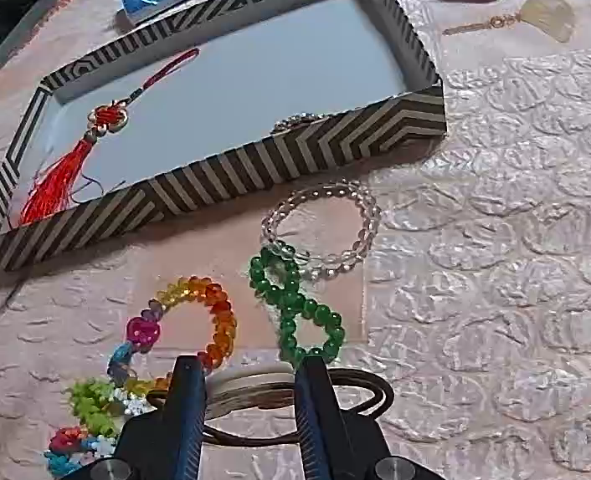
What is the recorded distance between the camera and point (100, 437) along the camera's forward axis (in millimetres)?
236

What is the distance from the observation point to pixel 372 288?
9.66 inches

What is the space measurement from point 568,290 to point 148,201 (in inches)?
9.33

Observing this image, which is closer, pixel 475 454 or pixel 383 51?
pixel 475 454

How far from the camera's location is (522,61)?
0.309 metres

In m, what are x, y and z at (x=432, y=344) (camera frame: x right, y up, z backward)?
(0.061, -0.045, -0.218)

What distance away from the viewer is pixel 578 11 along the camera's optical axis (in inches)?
12.71

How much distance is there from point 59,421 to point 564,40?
0.404m

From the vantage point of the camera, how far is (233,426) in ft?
0.727

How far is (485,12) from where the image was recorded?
0.354 metres

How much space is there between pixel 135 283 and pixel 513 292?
209 millimetres

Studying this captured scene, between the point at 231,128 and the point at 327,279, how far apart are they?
15.2 cm

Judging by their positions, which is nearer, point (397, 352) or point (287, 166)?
point (397, 352)

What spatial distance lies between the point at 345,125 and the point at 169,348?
0.152m

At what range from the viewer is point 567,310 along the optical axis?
205 millimetres

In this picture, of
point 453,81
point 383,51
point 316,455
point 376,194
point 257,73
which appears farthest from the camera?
point 257,73

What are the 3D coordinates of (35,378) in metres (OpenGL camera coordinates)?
(-0.155, -0.084, -0.274)

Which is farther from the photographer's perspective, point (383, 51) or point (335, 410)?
point (383, 51)

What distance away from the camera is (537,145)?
0.264 metres

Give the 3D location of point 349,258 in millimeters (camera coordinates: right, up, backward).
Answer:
(27, -9, -259)

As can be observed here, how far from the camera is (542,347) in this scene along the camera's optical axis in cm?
19.9

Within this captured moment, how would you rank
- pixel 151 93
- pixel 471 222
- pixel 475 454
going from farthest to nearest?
pixel 151 93
pixel 471 222
pixel 475 454

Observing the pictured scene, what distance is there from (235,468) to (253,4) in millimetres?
389
